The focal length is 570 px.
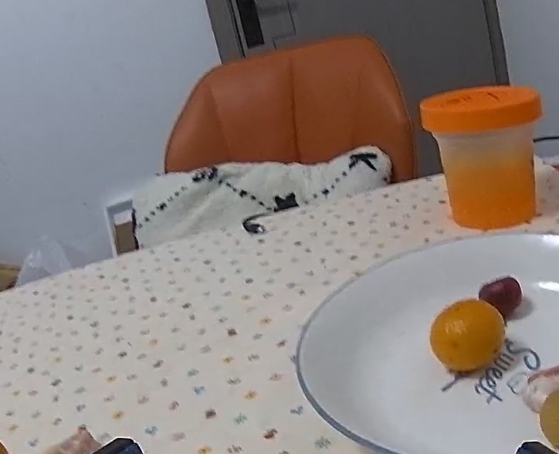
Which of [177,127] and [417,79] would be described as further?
[417,79]

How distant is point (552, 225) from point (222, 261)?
29.4cm

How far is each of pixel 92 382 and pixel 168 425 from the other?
98mm

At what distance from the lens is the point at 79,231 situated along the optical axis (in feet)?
6.142

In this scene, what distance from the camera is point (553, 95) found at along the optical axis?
4.755 ft

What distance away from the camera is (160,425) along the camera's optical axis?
31.7cm

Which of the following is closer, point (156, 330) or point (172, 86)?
point (156, 330)

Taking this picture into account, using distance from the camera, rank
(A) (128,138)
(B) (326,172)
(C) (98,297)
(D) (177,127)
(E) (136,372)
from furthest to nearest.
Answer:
1. (A) (128,138)
2. (D) (177,127)
3. (B) (326,172)
4. (C) (98,297)
5. (E) (136,372)

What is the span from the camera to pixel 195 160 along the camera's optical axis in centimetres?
105.8

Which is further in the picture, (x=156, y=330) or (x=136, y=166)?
(x=136, y=166)

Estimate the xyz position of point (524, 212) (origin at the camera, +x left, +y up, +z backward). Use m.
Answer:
(-0.203, 0.016, -0.451)

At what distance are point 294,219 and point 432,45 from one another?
4.398ft

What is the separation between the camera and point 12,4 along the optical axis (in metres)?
1.624

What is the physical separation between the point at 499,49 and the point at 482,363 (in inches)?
66.77

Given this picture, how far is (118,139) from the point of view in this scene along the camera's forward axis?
5.870ft

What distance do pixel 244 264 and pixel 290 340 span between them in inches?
6.13

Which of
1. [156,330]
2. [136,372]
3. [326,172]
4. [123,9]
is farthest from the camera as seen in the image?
[123,9]

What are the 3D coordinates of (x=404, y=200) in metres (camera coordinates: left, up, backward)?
(-0.125, 0.028, -0.572)

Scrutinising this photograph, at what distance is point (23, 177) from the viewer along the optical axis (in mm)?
1805

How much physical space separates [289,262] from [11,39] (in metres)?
1.601

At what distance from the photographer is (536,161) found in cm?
57.7

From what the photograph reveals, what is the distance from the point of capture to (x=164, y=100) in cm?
175.9

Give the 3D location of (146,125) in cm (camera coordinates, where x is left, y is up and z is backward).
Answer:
(42.0, 32.6, -177.9)
